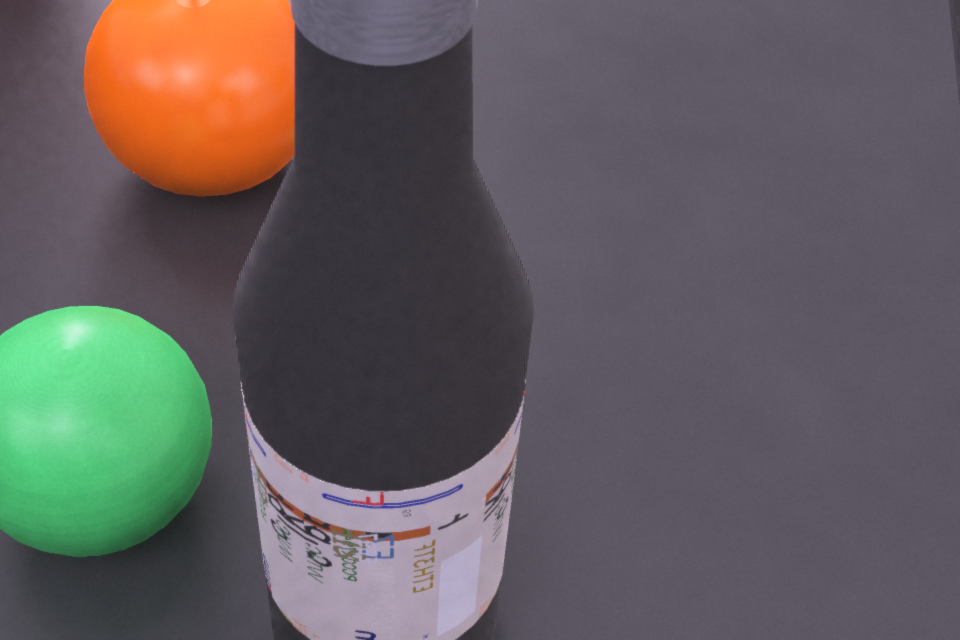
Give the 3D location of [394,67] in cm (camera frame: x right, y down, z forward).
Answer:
(-1.3, -3.9, 23.5)

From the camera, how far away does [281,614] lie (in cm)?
36.9

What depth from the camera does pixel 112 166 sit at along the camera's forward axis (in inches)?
20.12

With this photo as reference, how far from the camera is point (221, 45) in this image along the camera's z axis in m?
0.455

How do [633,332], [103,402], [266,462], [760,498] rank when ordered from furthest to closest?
[633,332] → [760,498] → [103,402] → [266,462]

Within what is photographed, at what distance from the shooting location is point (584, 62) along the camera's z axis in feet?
1.822

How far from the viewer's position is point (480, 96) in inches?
21.31

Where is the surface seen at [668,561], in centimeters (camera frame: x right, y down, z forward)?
(5.3, 6.8, 42.6)

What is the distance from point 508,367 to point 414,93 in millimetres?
71

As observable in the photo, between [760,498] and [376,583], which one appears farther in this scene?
[760,498]

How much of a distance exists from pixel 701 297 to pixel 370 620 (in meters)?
0.189

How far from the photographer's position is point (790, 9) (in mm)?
580

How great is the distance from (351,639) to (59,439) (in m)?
0.088

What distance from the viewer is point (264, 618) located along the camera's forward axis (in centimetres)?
40.9

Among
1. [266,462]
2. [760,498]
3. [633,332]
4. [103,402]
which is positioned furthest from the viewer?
[633,332]

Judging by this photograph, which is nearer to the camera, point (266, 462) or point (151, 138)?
point (266, 462)

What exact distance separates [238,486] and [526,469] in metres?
0.084

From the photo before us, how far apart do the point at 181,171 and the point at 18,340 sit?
3.99 inches

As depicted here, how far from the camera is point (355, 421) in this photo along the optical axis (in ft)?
0.929

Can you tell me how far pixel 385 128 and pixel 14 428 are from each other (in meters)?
0.172

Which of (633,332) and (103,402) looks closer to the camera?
(103,402)

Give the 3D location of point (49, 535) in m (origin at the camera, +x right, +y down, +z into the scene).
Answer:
(-0.109, 0.055, 0.383)

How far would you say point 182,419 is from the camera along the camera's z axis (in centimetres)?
38.9
